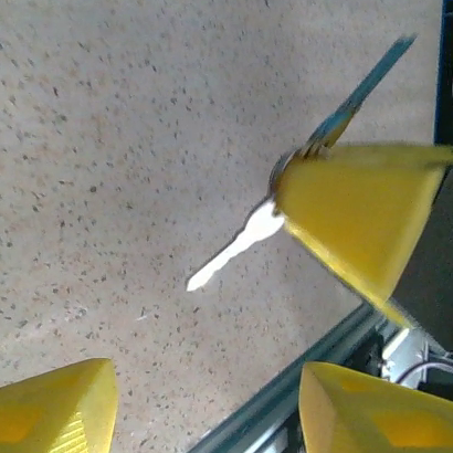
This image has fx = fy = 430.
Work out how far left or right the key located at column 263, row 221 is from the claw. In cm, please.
1.6 centimetres to the right
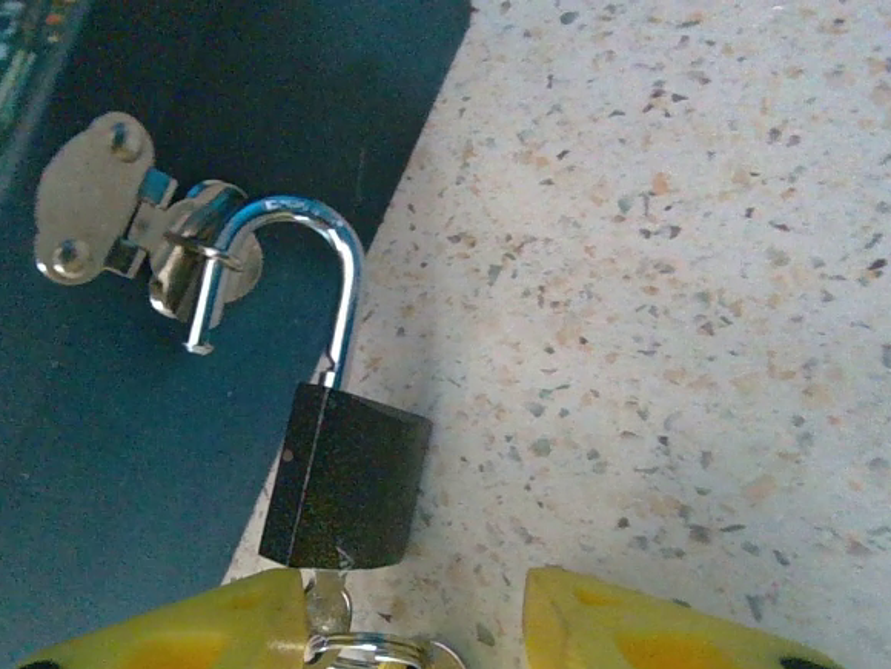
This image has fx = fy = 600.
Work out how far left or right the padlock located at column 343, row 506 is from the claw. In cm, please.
1.2 centimetres to the left
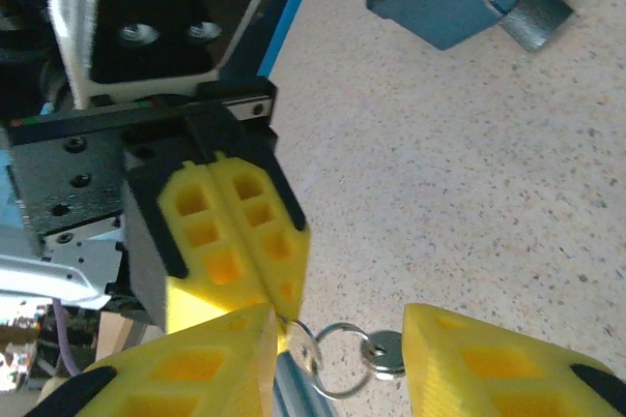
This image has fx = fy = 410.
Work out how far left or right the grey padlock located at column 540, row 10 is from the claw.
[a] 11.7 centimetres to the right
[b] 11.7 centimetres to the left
a
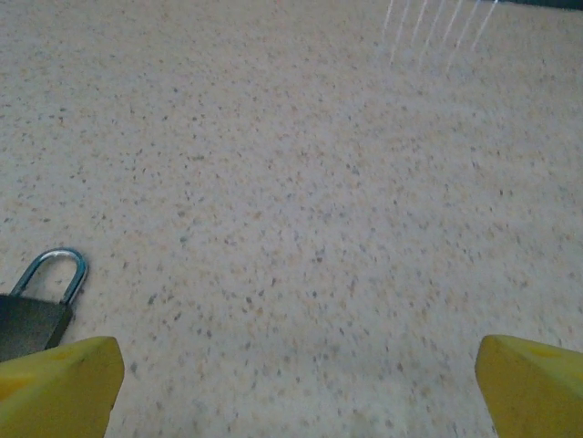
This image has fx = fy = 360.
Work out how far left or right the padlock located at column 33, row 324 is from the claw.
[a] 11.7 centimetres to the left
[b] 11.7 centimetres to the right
a
